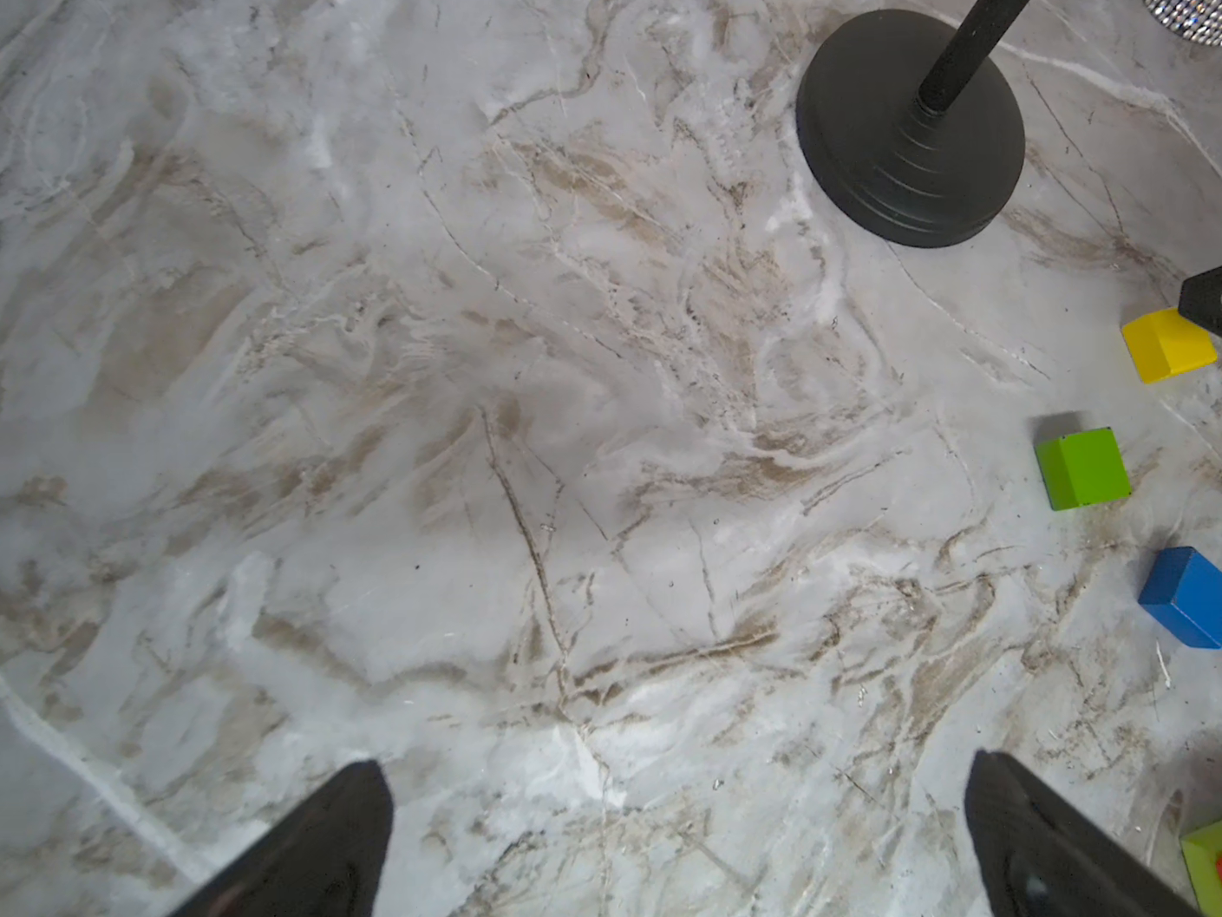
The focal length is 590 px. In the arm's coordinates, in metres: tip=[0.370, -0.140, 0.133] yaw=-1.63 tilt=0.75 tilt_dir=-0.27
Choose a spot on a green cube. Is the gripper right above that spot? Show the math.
Green cube: pixel (1081, 468)
Spot straight below the gripper: (611, 708)
Gap right in the image ≈ 0.200 m
Gap up in the image ≈ 0.088 m
Image right, in the arm's axes = (cos(yaw), sin(yaw)) = (cos(-1.63), sin(-1.63)) = (-0.059, -0.998)
Image up, in the arm's axes = (-sin(yaw), cos(yaw)) = (0.998, -0.059)
Move = gap right × image right + gap up × image up = 0.200 × (-0.059, -0.998) + 0.088 × (0.998, -0.059) = (0.076, -0.205) m
New position = tip + move = (0.370, -0.140) + (0.076, -0.205) = (0.446, -0.345) m
Length of the move = √(0.076² + (-0.205)²) = 0.219 m
Lined up (within 0.02 m)? 0.219 ≥ 0.02, so no
